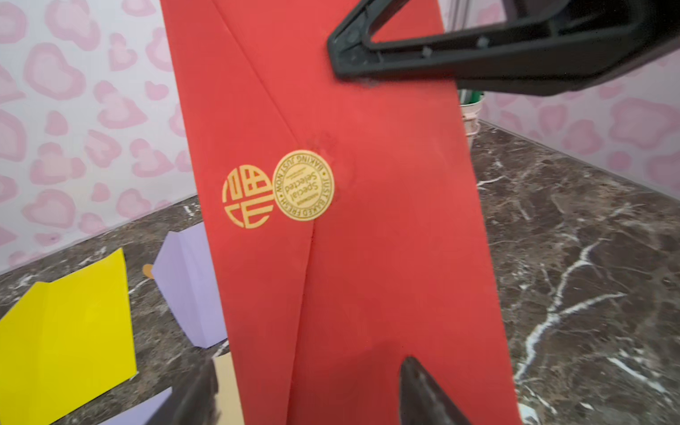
Question: I want to know how far the spot at (360, 38) is from the spot at (247, 126). Use centimetres. Return JSON.
Answer: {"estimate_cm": 5.2}

Question: Estimate how far from the lens the spot at (567, 243) is. Use centimetres. Return JSON.
Answer: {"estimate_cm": 44.8}

Question: Need to know if the spot at (580, 58) is further from the camera than the spot at (247, 126). Return JSON.
Answer: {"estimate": false}

Question: Need depth of the spot at (114, 412) from the camera. Use centimetres. Return JSON.
Answer: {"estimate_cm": 29.6}

Question: is the camera less than 22 cm away from the spot at (360, 38)
Return JSON.
Answer: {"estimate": true}

